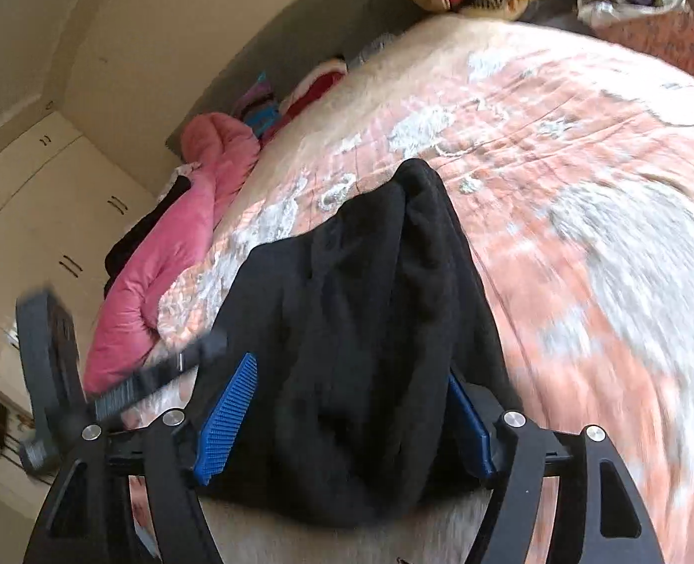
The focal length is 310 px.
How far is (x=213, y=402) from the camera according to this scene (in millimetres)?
79

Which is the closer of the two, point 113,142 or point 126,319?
point 126,319

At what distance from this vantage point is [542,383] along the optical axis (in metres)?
0.10

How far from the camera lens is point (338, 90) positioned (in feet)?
3.58

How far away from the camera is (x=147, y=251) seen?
2.375 ft

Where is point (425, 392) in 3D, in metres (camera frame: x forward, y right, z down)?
(0.098, 0.027, 0.038)

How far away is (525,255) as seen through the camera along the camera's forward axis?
14.8 cm

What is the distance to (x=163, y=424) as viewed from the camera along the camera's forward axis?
0.07 metres

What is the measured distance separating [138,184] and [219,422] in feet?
10.84

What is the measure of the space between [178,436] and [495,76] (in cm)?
44.9

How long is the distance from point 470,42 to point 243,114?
5.041ft

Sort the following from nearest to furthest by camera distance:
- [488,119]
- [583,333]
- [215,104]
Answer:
[583,333], [488,119], [215,104]

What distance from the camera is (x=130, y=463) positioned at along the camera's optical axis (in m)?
0.06

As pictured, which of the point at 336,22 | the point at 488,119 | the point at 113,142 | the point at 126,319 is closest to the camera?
the point at 488,119

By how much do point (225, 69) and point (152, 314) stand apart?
1817mm

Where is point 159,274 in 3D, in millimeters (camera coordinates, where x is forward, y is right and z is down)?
(716, -506, -20)

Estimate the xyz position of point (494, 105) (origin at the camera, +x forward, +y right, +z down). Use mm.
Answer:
(254, 155, -183)

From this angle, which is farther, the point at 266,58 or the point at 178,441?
the point at 266,58

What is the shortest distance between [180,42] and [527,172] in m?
2.55

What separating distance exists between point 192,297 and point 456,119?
617mm

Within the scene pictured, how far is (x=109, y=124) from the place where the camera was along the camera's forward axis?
6.387 feet

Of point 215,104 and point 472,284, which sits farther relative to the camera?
point 215,104

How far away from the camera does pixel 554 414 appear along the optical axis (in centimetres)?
8.9
